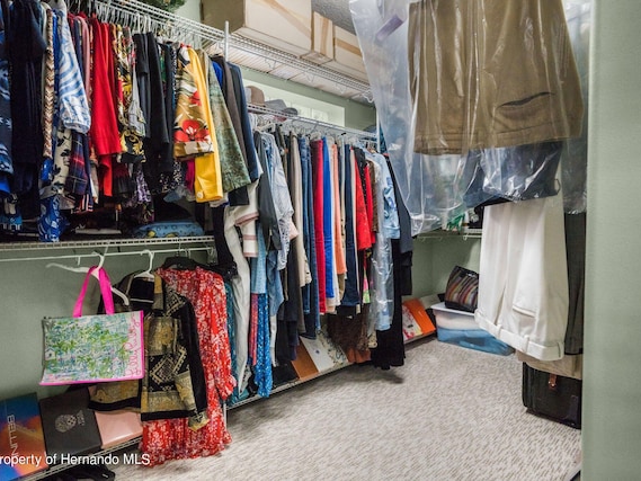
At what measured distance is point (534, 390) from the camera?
212 cm

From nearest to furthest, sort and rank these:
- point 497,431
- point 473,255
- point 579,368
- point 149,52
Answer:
point 579,368
point 149,52
point 497,431
point 473,255

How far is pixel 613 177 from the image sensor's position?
62 centimetres

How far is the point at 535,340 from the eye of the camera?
3.15ft

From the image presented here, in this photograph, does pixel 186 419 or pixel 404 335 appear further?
pixel 404 335

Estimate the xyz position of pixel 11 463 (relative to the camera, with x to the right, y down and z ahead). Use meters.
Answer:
(-1.16, 0.84, 1.38)

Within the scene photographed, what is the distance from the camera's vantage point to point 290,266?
2.00 m

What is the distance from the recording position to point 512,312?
103 centimetres

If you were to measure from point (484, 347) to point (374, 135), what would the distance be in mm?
1955

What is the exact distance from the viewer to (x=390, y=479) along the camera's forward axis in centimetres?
161

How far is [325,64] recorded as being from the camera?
265 centimetres

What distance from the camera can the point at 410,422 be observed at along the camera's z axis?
205cm

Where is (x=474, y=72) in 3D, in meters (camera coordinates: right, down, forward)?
(0.37, -0.41, 0.94)

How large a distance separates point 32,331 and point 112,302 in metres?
0.54

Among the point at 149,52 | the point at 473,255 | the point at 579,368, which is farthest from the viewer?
the point at 473,255

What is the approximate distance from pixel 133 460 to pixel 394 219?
1910 mm

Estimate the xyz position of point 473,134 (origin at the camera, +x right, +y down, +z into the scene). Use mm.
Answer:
(375, -260, 947)

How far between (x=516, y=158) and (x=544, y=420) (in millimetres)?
1804

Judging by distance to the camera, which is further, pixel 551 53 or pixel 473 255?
pixel 473 255

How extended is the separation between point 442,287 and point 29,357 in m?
3.59

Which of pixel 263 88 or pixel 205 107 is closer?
pixel 205 107

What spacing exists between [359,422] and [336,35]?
2.44m

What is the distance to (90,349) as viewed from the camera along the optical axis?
4.96 ft
